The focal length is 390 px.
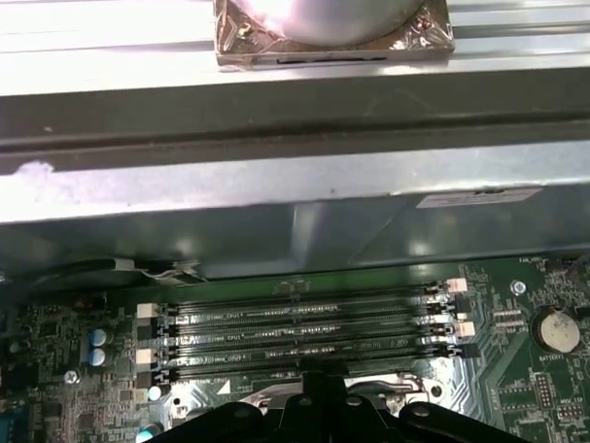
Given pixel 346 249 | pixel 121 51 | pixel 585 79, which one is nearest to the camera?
pixel 585 79

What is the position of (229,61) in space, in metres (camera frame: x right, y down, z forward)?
(-0.043, -0.106, 0.256)

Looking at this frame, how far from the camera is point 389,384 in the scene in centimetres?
18.7

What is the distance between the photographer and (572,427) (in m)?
0.186

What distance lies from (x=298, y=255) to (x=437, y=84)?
0.365 feet

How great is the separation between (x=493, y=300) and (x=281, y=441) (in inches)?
6.15

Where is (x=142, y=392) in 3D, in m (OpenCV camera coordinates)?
(-0.075, 0.084, 0.186)

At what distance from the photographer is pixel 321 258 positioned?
6.70 inches

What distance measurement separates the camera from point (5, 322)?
160 mm

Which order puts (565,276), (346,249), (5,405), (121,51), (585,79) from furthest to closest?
1. (121,51)
2. (565,276)
3. (5,405)
4. (346,249)
5. (585,79)

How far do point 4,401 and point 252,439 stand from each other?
0.501 feet

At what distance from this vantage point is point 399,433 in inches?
3.72

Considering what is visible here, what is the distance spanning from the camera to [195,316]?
195mm

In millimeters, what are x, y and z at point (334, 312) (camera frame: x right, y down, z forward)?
(21, 47, 197)

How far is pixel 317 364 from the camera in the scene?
7.42 inches

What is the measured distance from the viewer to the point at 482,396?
0.620 ft

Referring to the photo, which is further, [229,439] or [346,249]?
[346,249]

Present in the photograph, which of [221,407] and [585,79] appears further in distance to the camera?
[221,407]

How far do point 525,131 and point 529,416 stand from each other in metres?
0.190

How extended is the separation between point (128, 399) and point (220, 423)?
4.37 inches

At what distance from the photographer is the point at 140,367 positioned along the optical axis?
17.4cm

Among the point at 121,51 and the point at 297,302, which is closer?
the point at 297,302

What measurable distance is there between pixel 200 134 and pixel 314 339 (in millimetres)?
157
